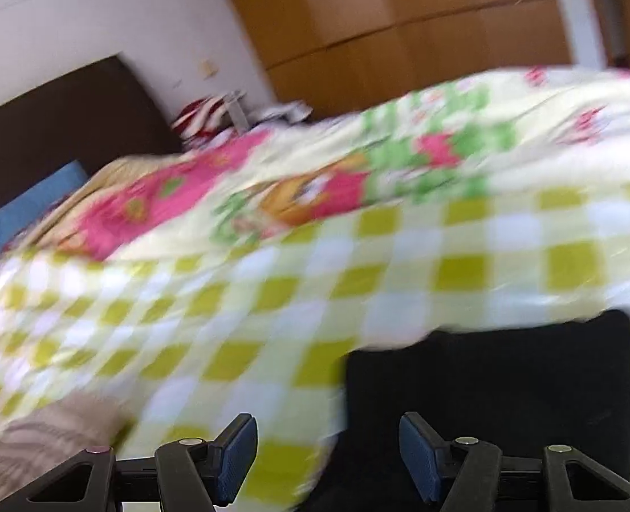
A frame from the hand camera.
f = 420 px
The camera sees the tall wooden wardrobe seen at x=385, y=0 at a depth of 184 cm.
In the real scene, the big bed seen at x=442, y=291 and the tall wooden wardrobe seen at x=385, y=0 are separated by 198 cm, point to point.
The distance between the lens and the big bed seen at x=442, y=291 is 39 cm.
